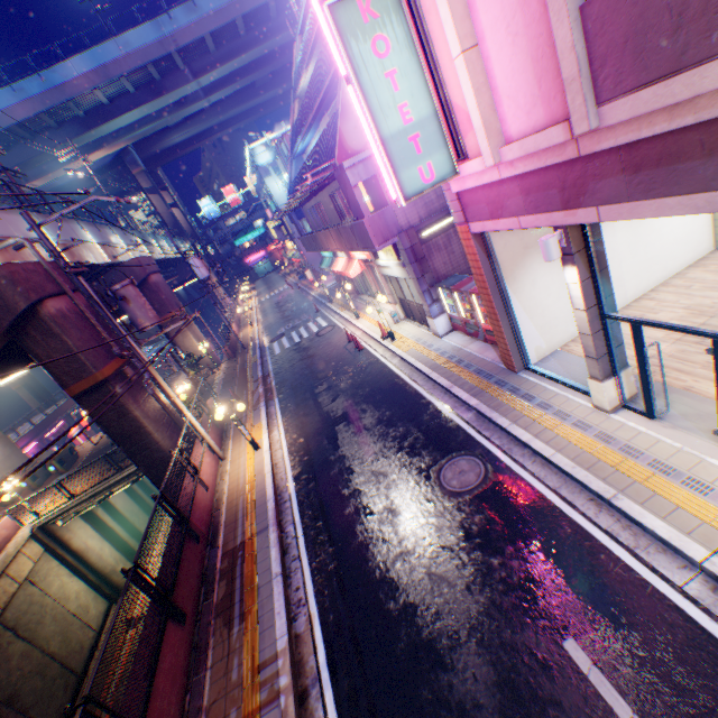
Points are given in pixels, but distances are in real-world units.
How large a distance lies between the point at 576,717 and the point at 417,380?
9261 millimetres

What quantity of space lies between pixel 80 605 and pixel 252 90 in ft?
206

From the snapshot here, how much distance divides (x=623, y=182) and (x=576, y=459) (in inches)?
198

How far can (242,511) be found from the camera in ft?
35.2

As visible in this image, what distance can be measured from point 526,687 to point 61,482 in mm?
20575

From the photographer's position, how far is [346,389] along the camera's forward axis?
1496cm

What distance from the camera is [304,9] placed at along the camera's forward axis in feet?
70.0

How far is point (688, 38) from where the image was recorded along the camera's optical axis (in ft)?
11.3

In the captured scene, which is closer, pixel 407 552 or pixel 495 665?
pixel 495 665

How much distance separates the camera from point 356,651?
6.21 meters

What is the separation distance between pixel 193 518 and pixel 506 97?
12031 mm

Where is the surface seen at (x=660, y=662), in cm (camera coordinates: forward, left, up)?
(450, -378, -380)

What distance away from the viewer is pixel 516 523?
22.5 feet

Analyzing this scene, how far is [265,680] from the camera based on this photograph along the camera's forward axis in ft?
20.6

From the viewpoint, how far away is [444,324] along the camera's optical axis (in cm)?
1439

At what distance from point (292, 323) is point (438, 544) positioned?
24.8 m

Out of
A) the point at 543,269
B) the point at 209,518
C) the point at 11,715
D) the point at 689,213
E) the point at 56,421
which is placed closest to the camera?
the point at 689,213

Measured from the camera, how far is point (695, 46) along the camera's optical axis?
11.3ft

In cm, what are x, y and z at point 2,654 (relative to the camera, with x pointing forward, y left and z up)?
(1363, 1353, -1123)

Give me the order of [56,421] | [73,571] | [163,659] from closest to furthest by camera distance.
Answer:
[163,659], [73,571], [56,421]

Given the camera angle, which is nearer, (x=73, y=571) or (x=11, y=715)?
(x=11, y=715)

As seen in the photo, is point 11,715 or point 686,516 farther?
point 11,715

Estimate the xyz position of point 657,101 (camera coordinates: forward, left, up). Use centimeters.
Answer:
(392, -326, 281)
